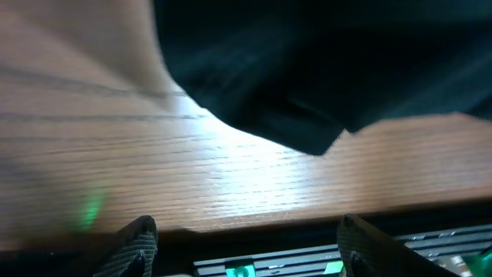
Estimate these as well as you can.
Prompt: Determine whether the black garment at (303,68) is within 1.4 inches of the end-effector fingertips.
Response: No

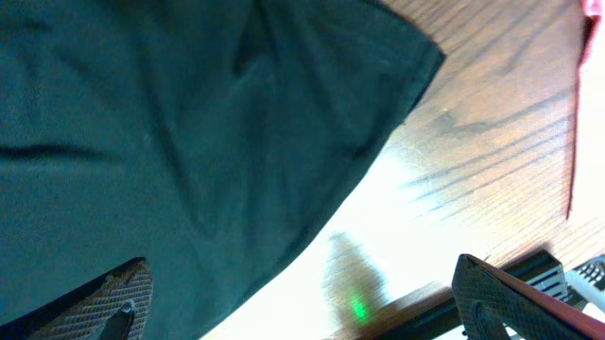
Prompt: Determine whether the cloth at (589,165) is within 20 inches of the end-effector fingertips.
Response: Yes

